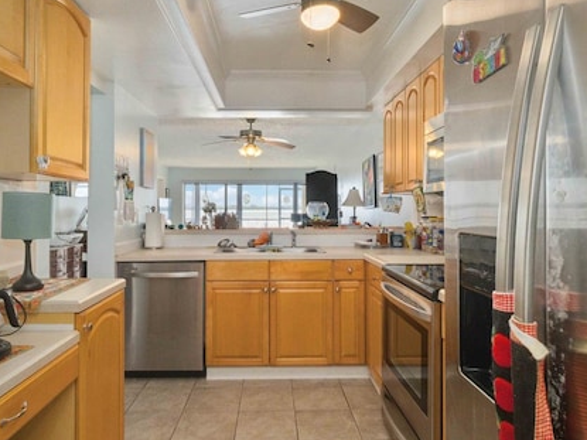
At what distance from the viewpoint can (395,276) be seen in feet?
6.99

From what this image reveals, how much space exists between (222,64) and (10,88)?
2038 millimetres

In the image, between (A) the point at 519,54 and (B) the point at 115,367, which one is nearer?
(A) the point at 519,54

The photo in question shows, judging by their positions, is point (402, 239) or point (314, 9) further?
point (402, 239)

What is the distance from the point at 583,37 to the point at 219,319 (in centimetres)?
282

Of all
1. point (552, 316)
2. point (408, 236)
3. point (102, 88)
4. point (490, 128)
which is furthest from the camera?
point (408, 236)

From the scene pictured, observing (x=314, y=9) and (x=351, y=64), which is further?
(x=351, y=64)

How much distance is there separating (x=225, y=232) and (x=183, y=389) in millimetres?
1430

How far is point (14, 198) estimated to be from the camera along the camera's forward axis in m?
1.60

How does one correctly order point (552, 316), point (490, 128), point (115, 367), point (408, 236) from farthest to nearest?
point (408, 236)
point (115, 367)
point (490, 128)
point (552, 316)

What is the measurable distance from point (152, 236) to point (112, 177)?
718mm

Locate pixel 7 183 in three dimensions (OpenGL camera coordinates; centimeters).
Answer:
(-129, 17, -177)

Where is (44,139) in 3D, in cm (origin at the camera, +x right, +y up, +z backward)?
(-98, 32, -155)

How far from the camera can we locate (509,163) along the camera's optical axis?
0.71 metres

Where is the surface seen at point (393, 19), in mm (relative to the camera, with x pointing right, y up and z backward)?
(649, 1315, -2716)

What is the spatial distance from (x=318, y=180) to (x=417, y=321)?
5481 mm

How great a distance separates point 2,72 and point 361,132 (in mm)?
4465

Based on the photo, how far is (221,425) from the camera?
240 centimetres

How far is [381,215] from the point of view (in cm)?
464

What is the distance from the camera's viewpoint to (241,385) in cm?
299

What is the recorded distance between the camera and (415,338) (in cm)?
188

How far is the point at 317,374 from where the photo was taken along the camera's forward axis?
3.14 m

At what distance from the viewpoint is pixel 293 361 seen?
3099 millimetres
